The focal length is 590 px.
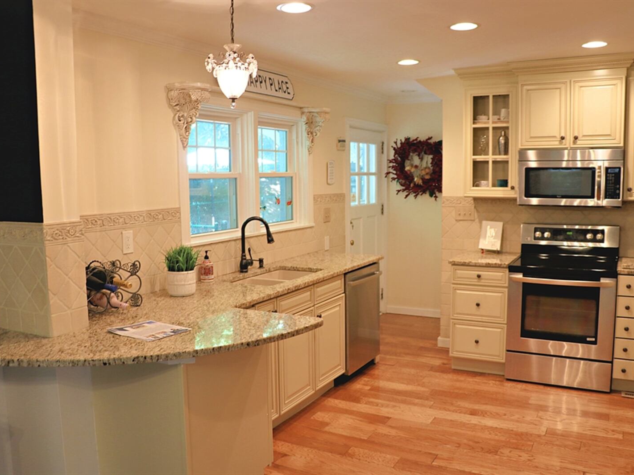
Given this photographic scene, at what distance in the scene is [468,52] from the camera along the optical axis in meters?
4.00

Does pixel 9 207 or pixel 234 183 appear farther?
pixel 234 183

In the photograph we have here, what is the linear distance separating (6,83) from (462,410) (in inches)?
125

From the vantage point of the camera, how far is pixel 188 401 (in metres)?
2.36

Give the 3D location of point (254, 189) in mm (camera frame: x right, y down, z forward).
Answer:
(-440, -341, 4199)

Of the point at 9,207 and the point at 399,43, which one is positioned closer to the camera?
the point at 9,207

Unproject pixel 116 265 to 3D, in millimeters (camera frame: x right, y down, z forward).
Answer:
(-1040, 147, 3068)

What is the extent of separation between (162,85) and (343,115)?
2.25 metres

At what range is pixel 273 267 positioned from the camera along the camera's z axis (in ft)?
13.8

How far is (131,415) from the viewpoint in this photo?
2.38m

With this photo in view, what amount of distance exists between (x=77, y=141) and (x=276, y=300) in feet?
4.40

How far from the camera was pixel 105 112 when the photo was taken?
3.07 m

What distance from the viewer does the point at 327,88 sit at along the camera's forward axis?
5027mm

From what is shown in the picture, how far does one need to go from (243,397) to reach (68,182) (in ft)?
3.90

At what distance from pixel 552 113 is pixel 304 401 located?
2771 mm

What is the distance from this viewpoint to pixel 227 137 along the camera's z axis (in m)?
4.08

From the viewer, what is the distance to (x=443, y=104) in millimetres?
5020

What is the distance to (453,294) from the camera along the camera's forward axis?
15.1 feet

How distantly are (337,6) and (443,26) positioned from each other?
729 mm

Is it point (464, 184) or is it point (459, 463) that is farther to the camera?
point (464, 184)

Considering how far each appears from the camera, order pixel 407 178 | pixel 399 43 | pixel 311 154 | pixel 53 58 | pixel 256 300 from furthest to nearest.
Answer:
1. pixel 407 178
2. pixel 311 154
3. pixel 399 43
4. pixel 256 300
5. pixel 53 58

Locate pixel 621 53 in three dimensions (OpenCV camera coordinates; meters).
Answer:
(2.13, -1.28, 4.13)

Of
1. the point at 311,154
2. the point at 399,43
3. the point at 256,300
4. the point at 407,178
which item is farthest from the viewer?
the point at 407,178
